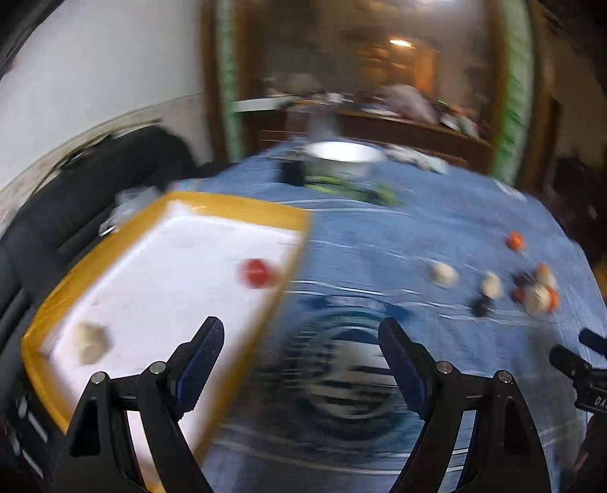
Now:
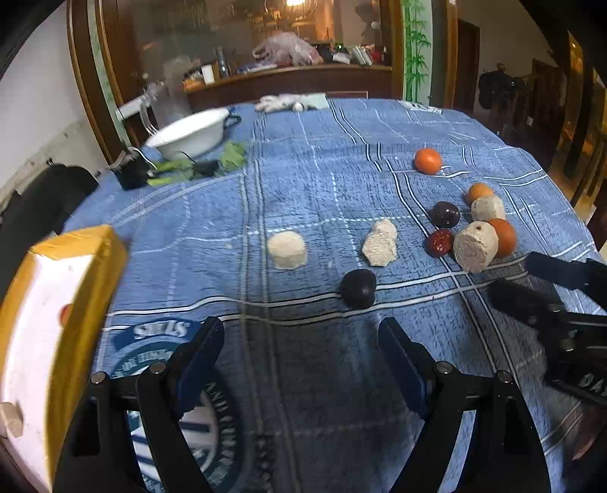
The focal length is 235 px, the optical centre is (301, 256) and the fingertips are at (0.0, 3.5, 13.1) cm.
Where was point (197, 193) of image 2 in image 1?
[367, 214]
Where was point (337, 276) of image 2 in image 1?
[467, 297]
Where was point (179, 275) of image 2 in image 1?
[366, 269]
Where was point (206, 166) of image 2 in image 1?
[365, 193]
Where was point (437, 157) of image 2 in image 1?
[523, 241]
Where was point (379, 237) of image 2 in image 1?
[489, 281]
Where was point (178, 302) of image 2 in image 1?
[371, 288]
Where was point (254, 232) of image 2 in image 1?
[419, 257]
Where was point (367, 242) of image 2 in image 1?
[482, 283]
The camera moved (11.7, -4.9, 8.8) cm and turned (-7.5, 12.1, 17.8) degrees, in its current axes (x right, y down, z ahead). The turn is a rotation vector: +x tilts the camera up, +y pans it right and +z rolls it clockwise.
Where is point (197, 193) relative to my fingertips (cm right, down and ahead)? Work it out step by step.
Match in image 1: (367, 214)
Lens distortion: too large to triangulate
Depth by eye ≈ 23.8 cm
Right of the camera ≈ -11.7 cm
Down from the camera ≈ -7.1 cm
From the fingertips = (right, down, depth) - fingertips = (-11.7, -7.1, 23.8) - (0.0, 3.5, 13.1) = (-11.7, -10.6, 10.7) cm
Between the fingers? no
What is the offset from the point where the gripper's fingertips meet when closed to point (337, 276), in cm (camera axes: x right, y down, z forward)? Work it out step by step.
Match in image 1: (467, 297)
Lens distortion: too large to triangulate
Depth by eye ≈ 16.1 cm
Right of the camera = (x - centre x) · depth / focal length = (337 - 301) · 16.1 / 235 = 2.5 cm
Down from the camera = (y - centre y) · depth / focal length = (276 - 256) · 16.1 / 235 = 1.4 cm
From the fingertips = (right, down, depth) - fingertips = (2.5, 1.4, 16.1) - (0.0, 3.5, 13.1) = (2.5, -2.1, 3.0) cm
Between the fingers? no
